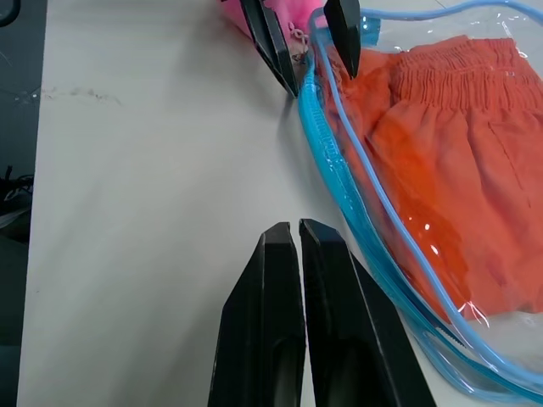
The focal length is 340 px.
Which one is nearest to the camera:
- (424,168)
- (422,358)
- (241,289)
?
(241,289)

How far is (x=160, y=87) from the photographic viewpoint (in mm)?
223

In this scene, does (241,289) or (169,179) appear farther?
(169,179)

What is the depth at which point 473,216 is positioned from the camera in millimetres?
159

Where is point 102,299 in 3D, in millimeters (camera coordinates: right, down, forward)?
(-70, 40, 140)

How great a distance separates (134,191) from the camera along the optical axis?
0.17m

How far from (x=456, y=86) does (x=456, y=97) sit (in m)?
0.01

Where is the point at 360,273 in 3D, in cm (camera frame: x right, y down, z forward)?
(2.0, 1.5, 7.2)

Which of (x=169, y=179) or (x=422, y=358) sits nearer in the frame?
(x=422, y=358)

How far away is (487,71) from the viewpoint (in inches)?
8.55

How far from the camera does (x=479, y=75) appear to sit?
215 mm

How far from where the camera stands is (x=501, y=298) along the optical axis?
0.14 metres

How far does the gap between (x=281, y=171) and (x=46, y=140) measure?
134mm

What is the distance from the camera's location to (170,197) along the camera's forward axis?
0.571 ft

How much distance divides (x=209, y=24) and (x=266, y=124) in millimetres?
125

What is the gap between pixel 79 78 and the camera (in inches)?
8.78

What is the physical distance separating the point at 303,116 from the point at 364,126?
0.123ft

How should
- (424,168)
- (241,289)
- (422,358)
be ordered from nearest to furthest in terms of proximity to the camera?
(241,289)
(422,358)
(424,168)

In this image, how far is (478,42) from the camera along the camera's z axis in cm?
23.4

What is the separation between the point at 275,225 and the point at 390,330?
0.04m

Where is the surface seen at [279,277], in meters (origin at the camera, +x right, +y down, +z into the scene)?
(0.002, 0.015, 0.068)

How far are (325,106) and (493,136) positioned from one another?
97mm
